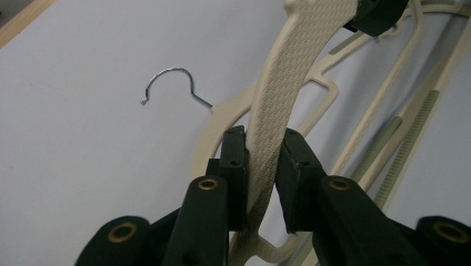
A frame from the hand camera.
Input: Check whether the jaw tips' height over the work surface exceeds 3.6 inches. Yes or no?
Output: No
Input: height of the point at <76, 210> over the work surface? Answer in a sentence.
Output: It's 0.0 inches up.
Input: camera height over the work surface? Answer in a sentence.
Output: The camera is at 6.8 inches.
